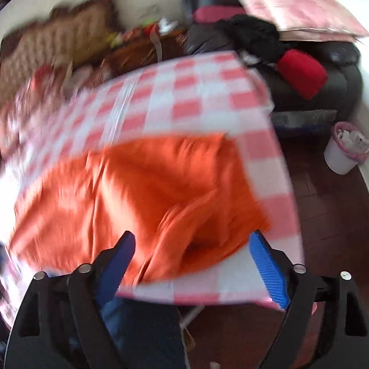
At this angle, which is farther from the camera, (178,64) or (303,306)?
(178,64)

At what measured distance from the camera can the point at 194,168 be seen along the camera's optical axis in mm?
213

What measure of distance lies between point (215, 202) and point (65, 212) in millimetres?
280

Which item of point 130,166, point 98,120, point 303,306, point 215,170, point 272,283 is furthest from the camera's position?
point 98,120

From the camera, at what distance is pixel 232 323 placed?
1.935 feet

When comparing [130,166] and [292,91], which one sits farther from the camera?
[292,91]

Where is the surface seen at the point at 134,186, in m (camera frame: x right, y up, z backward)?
(-0.062, -0.002, -0.212)

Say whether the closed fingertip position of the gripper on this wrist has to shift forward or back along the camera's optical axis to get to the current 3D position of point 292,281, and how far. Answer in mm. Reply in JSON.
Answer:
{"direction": "back", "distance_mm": 66}

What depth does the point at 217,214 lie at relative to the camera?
182mm

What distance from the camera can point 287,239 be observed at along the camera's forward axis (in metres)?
0.171

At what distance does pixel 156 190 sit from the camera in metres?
0.215

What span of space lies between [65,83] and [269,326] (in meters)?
1.981

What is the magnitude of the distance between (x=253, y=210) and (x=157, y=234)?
4.33 inches

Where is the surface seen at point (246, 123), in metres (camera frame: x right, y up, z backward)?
(0.098, 0.099, -0.258)

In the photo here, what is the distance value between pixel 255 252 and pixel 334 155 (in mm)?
928

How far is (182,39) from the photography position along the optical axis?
0.788 metres

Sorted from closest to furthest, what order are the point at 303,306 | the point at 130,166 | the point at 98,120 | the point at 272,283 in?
the point at 303,306 → the point at 272,283 → the point at 130,166 → the point at 98,120

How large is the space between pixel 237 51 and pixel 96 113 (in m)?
0.593

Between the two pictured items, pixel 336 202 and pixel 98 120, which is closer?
pixel 98 120

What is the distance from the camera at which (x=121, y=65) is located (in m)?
0.879

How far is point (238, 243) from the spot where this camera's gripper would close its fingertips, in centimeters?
7.6

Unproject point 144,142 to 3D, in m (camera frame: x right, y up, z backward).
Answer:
(-0.060, 0.063, -0.251)

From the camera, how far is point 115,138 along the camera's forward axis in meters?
0.329

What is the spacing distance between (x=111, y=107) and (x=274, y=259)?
1.517 ft

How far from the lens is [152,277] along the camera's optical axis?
18.0 centimetres

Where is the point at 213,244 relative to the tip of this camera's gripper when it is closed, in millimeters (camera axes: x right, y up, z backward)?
(24, -26, -54)

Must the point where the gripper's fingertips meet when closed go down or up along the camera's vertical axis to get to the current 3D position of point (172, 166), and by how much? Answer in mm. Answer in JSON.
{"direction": "up", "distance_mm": 63}
